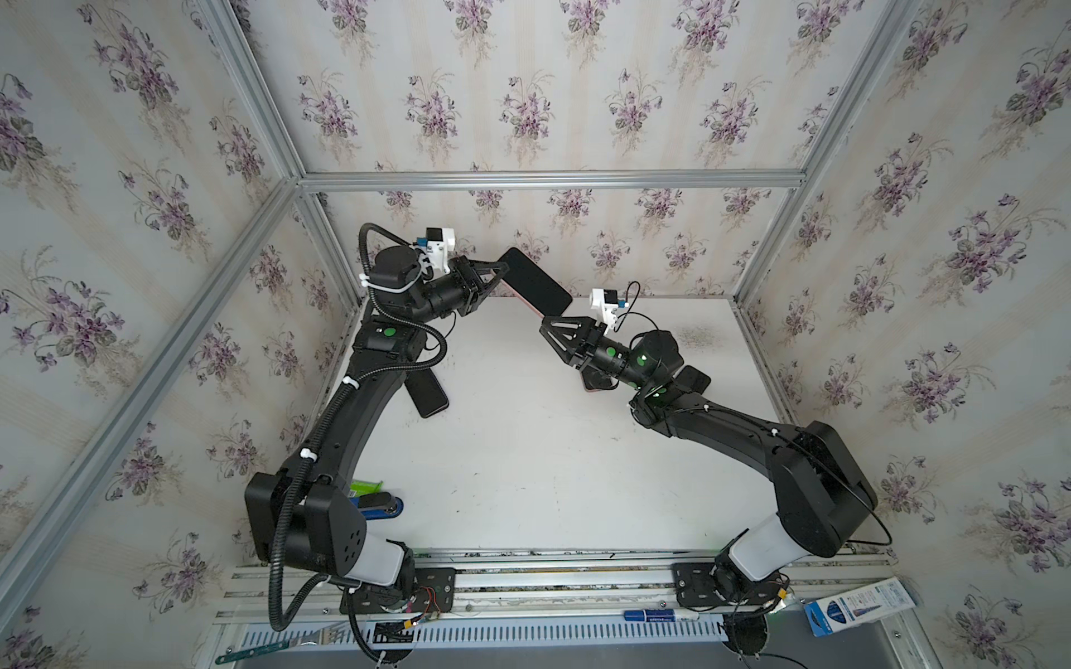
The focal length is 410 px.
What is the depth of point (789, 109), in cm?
89.2
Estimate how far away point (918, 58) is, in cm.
73.3
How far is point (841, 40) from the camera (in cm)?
79.4
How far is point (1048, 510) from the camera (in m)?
0.55
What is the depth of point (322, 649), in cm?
67.5
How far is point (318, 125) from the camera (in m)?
0.93
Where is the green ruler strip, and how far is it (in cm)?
(271, 646), 68.3 cm
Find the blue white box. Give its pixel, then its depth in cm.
(831, 612), 71.3 cm
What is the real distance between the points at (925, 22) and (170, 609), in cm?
159.3
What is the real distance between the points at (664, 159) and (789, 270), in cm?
45.3
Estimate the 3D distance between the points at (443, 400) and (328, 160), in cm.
64.9
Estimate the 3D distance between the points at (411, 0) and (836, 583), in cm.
136.6
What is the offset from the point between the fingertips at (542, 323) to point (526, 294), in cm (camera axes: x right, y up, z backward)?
-2.7, 5.0, 0.9
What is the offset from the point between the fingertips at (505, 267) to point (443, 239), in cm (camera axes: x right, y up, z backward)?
-10.0, 4.0, 3.3
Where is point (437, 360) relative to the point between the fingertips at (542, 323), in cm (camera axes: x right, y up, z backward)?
-14.5, -5.5, 15.6
